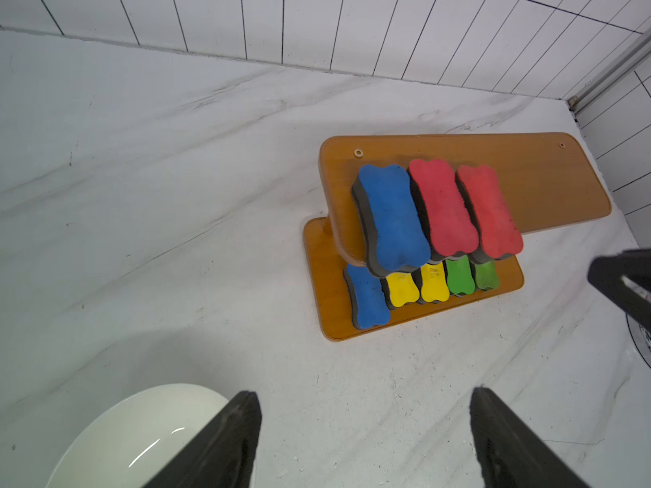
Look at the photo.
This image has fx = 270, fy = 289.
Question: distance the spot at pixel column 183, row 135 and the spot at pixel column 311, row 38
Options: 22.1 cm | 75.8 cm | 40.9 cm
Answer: 22.1 cm

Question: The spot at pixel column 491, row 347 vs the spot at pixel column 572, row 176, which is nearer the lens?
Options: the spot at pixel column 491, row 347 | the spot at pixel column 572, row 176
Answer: the spot at pixel column 572, row 176

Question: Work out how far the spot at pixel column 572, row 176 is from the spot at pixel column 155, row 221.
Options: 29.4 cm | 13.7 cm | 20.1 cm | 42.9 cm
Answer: 42.9 cm

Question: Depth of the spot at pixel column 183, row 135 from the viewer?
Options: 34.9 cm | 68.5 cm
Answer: 34.9 cm

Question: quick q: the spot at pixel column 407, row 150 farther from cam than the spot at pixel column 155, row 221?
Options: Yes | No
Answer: No

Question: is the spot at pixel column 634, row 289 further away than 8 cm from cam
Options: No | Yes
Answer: Yes

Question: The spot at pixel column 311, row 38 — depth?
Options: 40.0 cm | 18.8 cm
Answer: 40.0 cm

